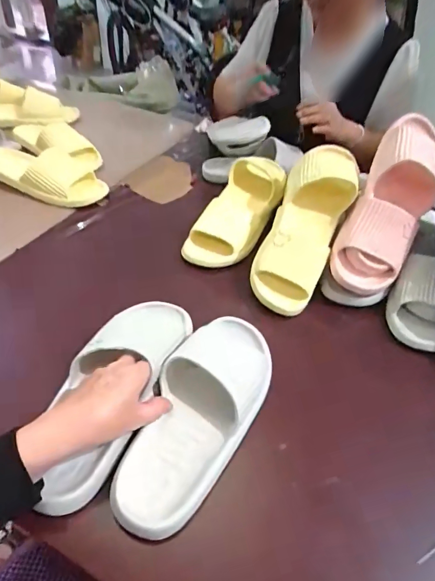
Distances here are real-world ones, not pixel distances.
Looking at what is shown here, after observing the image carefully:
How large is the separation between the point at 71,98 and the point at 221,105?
0.507m

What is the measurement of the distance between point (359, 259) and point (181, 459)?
391mm

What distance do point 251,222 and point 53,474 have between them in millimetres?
497

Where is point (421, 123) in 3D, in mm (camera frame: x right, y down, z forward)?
(316, -257, 621)

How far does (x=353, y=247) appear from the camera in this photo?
58.9 centimetres

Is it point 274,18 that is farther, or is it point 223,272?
point 274,18

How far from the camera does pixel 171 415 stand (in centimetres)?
43.0

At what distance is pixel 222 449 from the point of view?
40.3cm

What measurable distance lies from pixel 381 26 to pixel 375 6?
1.78 inches

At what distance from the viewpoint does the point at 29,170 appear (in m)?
0.777

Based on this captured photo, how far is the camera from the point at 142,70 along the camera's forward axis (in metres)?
1.771

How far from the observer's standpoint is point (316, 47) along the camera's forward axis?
38.35 inches

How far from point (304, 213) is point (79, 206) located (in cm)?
43.9

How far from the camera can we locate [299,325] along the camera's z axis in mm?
591

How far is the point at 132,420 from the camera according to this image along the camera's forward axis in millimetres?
380

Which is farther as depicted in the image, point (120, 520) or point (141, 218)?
point (141, 218)

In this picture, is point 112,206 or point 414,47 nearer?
point 112,206

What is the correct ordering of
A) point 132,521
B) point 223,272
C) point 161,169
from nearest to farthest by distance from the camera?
point 132,521 → point 223,272 → point 161,169

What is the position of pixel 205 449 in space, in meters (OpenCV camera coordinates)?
(-0.013, 0.168, 0.404)

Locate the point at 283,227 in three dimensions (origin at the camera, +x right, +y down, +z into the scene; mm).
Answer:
(105, -100, 624)

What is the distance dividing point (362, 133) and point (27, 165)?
2.537 ft

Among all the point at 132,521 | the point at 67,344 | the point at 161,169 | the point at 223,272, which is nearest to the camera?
the point at 132,521

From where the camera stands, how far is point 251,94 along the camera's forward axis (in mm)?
940
